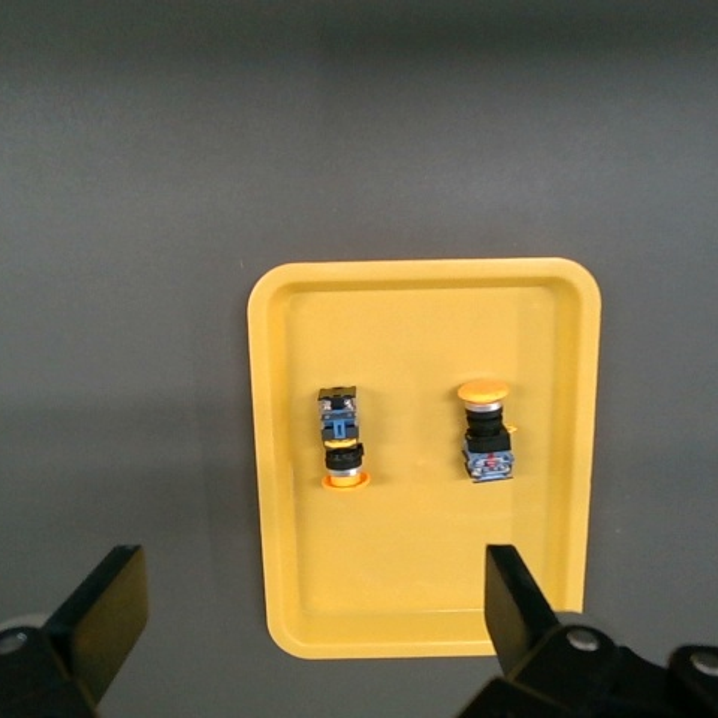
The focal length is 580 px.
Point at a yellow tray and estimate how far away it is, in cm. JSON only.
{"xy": [376, 564], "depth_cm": 51.0}
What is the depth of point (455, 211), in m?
0.452
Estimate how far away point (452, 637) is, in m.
0.502
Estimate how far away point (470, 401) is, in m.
0.448
